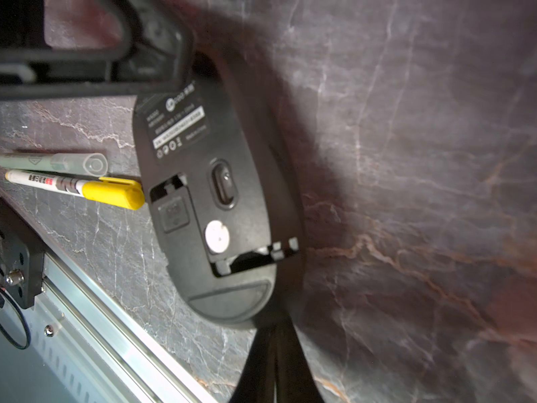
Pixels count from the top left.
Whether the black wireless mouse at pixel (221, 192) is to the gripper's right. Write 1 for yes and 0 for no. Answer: 0
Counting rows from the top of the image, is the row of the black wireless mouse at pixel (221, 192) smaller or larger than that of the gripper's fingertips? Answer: smaller
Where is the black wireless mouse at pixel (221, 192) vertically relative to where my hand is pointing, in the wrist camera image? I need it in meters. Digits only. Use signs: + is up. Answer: 0.056
